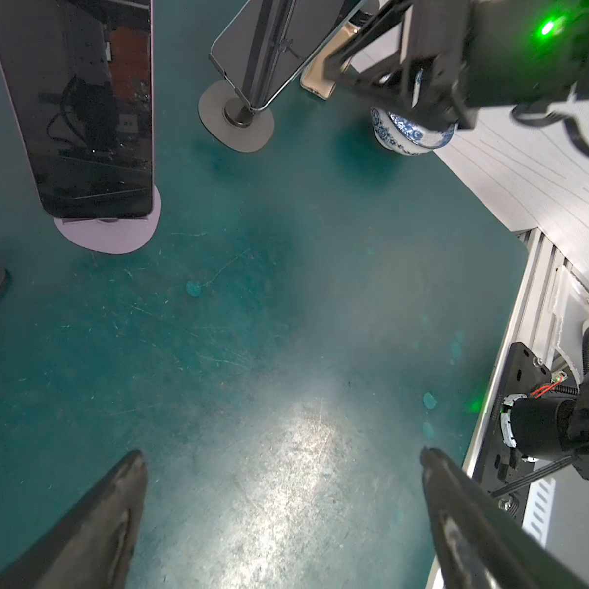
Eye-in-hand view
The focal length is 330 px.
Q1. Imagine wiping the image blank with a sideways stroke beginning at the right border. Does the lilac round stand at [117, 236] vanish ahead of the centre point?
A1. No.

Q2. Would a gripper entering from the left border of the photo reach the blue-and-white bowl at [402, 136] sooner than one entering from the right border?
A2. No.

